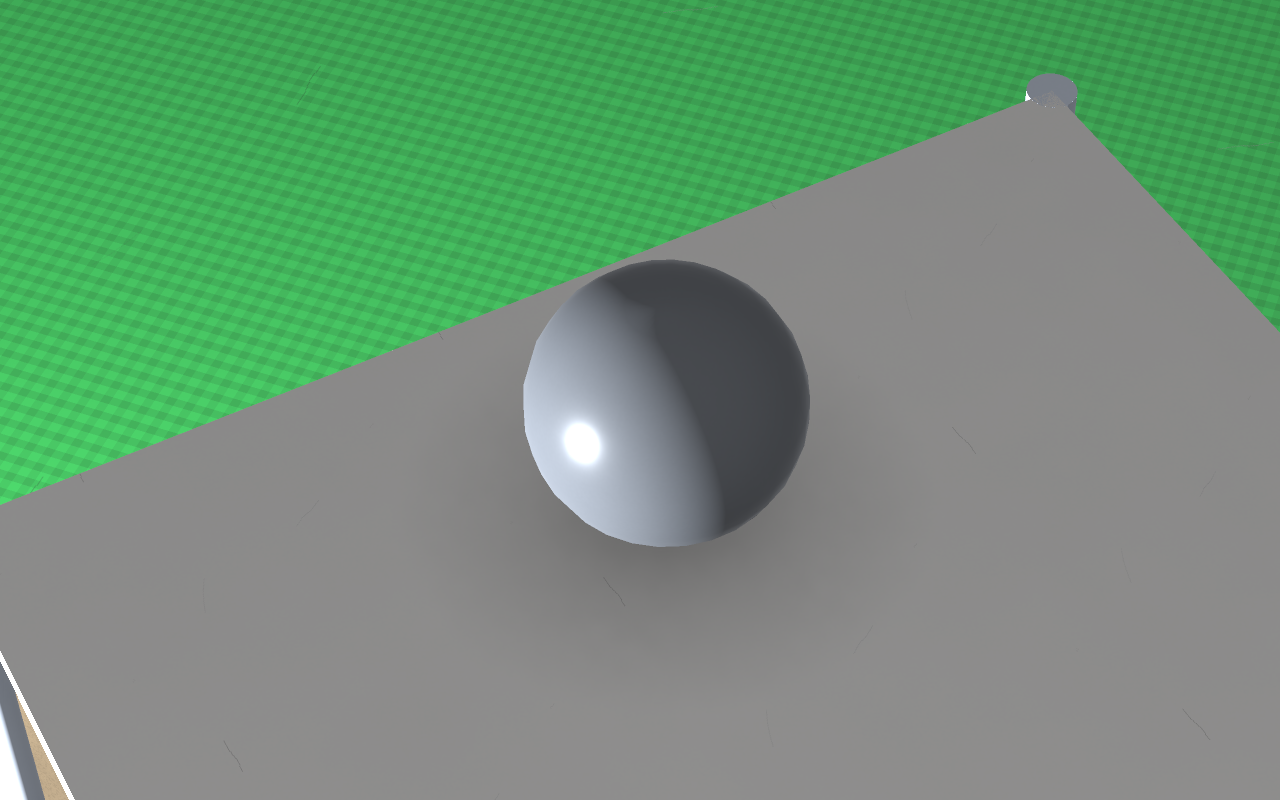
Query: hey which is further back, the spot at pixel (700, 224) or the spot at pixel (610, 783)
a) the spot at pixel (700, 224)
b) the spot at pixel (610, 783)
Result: a) the spot at pixel (700, 224)
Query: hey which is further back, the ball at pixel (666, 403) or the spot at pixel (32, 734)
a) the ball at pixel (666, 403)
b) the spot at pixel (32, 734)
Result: b) the spot at pixel (32, 734)
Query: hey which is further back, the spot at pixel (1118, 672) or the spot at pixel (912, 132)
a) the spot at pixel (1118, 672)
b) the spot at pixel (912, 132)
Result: b) the spot at pixel (912, 132)
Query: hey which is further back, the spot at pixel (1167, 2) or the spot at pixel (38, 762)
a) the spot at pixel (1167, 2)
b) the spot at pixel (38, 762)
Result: a) the spot at pixel (1167, 2)
